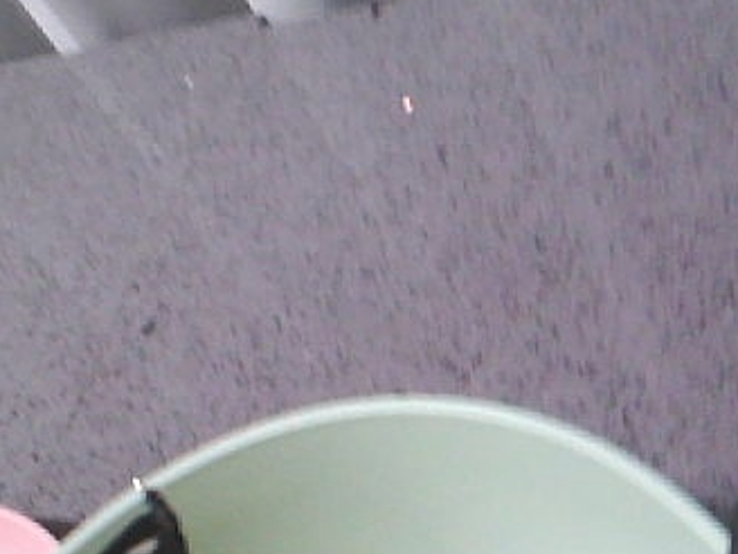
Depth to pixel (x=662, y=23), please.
About 44 cm.
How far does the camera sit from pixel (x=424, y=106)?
I'd estimate 47 cm.
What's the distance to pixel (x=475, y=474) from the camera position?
Looks like 24 cm.
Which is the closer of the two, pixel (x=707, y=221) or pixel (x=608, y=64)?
pixel (x=707, y=221)
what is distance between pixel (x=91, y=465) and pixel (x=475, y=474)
I'd say 21 cm.
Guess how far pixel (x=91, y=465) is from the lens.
About 41 cm.
